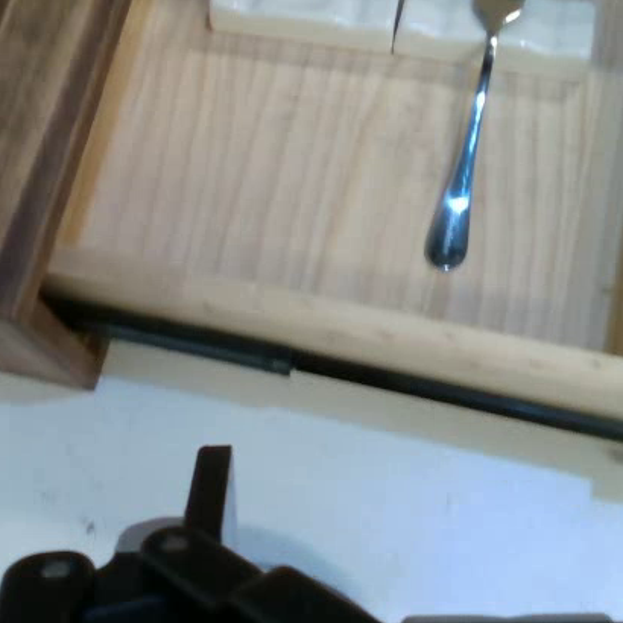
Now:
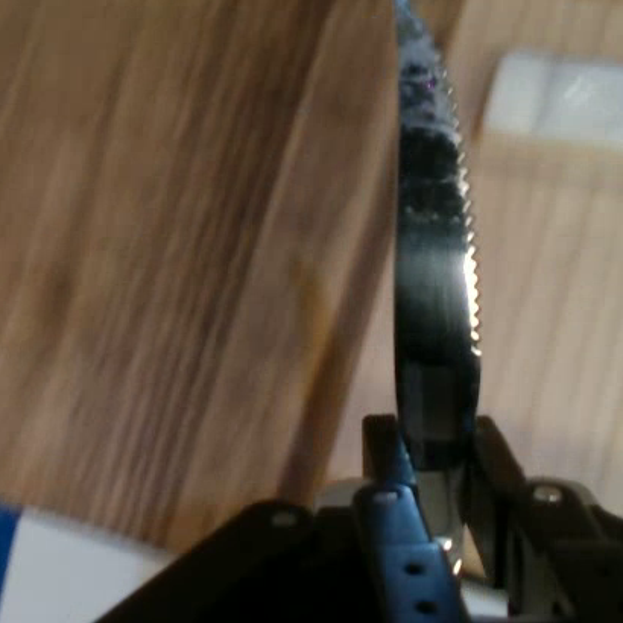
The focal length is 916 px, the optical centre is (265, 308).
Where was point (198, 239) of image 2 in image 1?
out of view
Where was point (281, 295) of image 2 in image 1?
[13, 85]
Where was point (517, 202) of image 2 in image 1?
[243, 76]
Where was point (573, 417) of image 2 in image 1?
[291, 242]
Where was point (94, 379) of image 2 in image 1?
out of view
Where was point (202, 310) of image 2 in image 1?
out of view
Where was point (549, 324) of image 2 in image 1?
[271, 170]
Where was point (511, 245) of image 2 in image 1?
[239, 109]
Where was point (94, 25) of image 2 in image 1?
out of view
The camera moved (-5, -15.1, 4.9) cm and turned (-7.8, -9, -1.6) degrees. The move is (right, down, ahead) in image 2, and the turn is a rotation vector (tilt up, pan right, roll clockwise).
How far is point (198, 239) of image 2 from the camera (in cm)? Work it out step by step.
Same point in image 1: out of view, so can't triangulate
Depth ≈ 36.5 cm
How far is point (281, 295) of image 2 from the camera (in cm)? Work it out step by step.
Same point in image 1: (13, 85)
Lens distortion: small
With the camera's turn undone = (13, 85) rotated by (7.8, 9, 1.6) degrees = (163, -49)
Disparity in y = -49 - 295 = -344 px
Pixels from centre = -49 - 308 = -357 px
Depth = (focal length × move down - pixels from centre × move ahead) / disparity = (916 × (-15.1) - (-357) × 4.9) / (-344) = (-13831.6 - (-1749.3)) / (-344) = -12082.3 / (-344) = 35.1 cm
